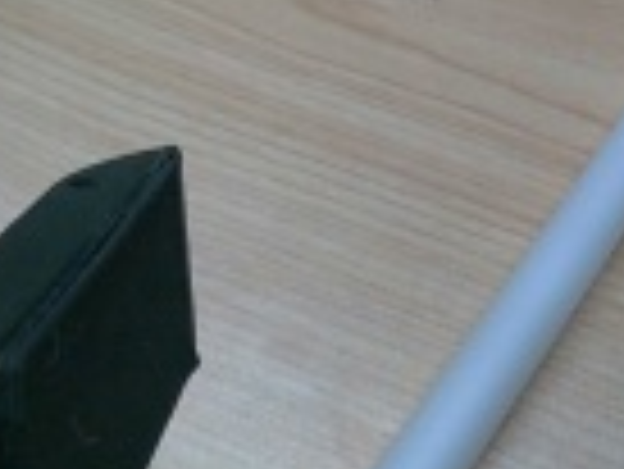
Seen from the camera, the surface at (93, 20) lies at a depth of 21.5 centimetres.
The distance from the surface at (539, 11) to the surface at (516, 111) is 2.6 centimetres.
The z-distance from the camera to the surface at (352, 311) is 17.4 centimetres.
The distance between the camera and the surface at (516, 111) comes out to 18.7 centimetres.
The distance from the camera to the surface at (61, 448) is 7.5 centimetres.
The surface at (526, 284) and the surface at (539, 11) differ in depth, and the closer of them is the surface at (526, 284).
